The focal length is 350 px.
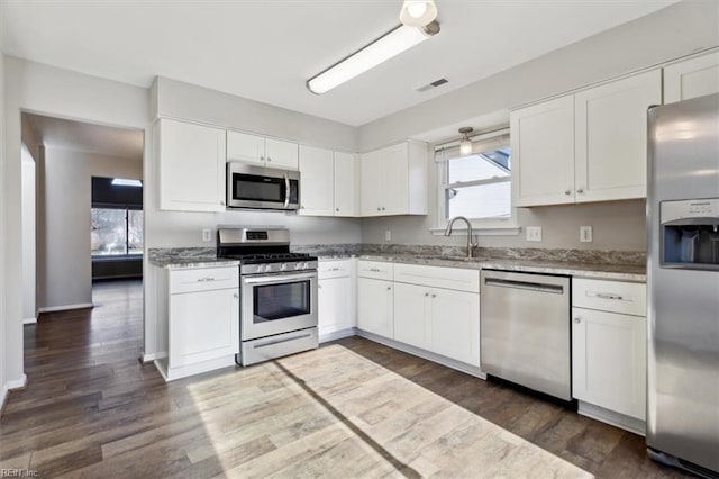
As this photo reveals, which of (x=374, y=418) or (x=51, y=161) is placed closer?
(x=374, y=418)

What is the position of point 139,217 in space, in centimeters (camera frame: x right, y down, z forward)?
(-591, -59, 941)

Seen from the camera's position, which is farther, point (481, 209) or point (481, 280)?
point (481, 209)

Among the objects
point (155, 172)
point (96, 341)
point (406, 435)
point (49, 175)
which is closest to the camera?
point (406, 435)

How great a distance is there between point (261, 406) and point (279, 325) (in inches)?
38.5

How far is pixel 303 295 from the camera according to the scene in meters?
3.45

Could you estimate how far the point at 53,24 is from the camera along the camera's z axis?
2.23 m

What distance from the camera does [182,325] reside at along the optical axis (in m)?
2.79

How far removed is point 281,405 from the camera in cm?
233

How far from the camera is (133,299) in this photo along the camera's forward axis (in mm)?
6086

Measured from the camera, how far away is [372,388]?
2574 mm

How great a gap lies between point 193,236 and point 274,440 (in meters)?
2.16

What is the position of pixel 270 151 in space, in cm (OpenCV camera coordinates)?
(-91, -90, 356)

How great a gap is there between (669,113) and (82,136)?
6.08m

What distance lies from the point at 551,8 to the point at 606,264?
169 centimetres

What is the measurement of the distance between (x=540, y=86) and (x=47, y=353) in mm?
4923

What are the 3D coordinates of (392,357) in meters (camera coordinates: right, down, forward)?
(0.31, 1.09, 3.24)

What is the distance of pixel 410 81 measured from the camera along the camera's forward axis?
306 cm

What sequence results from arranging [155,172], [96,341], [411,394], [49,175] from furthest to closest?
[49,175], [96,341], [155,172], [411,394]

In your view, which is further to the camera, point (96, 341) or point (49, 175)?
point (49, 175)

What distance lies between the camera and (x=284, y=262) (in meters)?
3.29

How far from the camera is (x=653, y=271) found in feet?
5.66

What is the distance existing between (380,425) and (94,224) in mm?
9476
